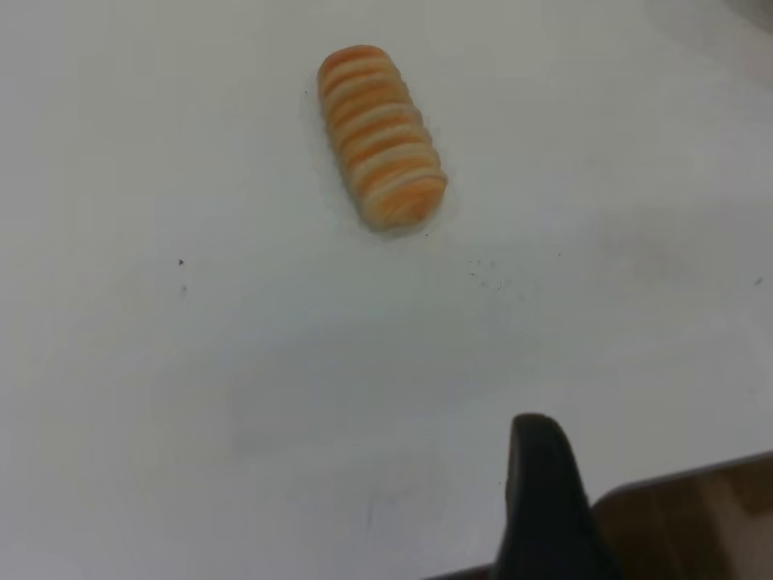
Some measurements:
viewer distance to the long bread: 45 centimeters
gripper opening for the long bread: 6 centimeters
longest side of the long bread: 12 centimeters
